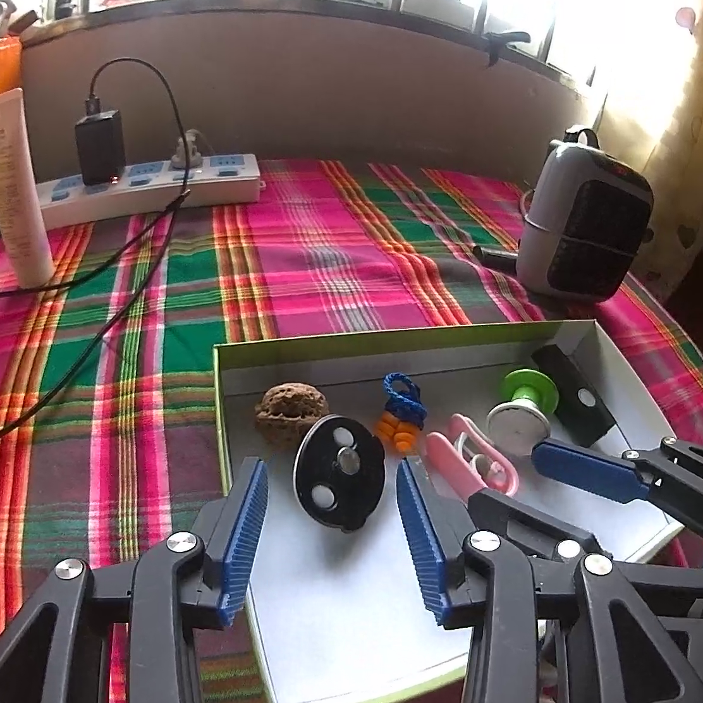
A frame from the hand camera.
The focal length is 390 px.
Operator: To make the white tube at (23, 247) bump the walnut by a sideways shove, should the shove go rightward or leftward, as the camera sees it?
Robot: rightward
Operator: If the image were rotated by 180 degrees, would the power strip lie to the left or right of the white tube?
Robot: left
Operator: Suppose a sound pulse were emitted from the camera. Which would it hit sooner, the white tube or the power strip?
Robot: the white tube
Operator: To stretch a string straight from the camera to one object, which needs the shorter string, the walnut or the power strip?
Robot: the walnut
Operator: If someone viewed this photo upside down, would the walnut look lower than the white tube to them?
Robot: no
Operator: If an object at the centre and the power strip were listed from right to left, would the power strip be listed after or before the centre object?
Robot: after
